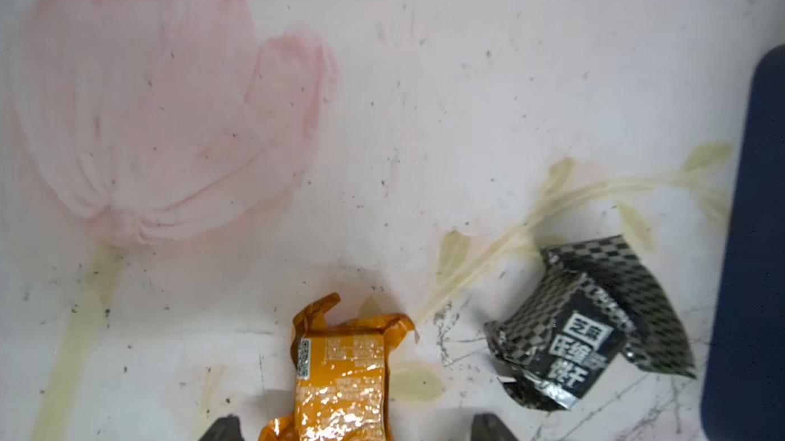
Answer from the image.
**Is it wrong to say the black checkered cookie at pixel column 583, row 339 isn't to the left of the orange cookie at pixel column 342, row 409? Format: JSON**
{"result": "no"}

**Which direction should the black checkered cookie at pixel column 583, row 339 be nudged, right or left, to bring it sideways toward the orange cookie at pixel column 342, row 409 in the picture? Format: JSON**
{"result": "left"}

